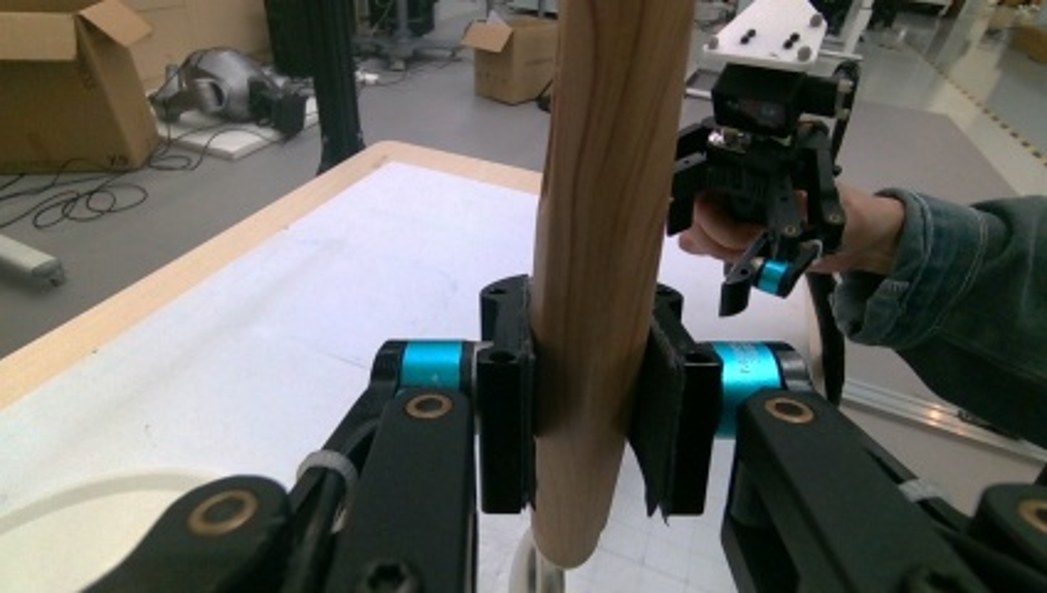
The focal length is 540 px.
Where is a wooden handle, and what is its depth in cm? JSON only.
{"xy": [623, 35], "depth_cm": 6.4}
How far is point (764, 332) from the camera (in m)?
0.468
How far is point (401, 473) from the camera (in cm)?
5.8
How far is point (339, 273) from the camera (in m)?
0.484
